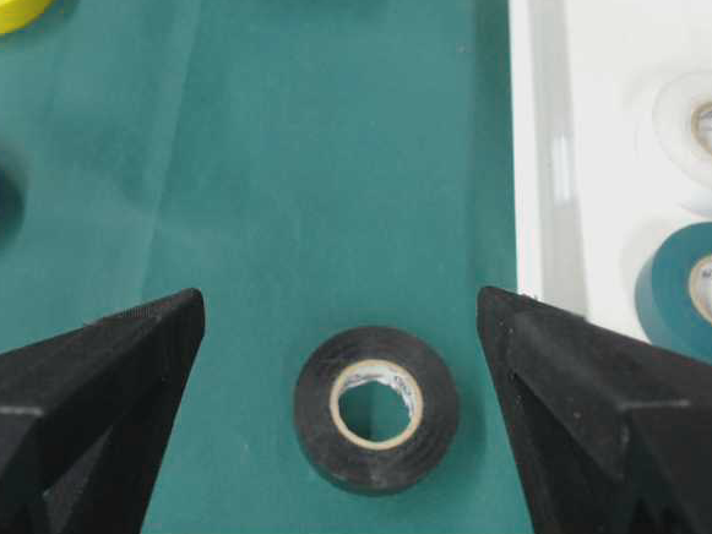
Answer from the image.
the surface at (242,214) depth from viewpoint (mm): 361
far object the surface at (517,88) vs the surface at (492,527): surface at (517,88)
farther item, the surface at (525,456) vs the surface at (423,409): surface at (423,409)
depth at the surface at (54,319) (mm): 333
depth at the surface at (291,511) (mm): 304
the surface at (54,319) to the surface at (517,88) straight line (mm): 226
